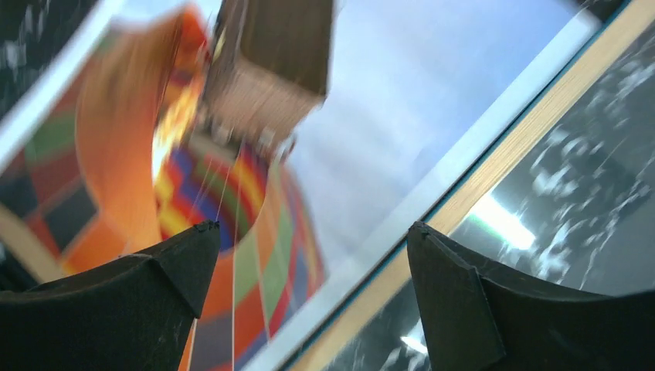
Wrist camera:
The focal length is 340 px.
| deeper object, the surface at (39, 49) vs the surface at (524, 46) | the surface at (39, 49) |
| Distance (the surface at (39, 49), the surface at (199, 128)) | 168 millimeters |
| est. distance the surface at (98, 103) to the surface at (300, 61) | 174 millimeters |
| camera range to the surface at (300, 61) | 242 millimeters |
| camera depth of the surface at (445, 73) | 226 millimeters |
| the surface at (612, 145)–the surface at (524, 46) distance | 84 millimeters |
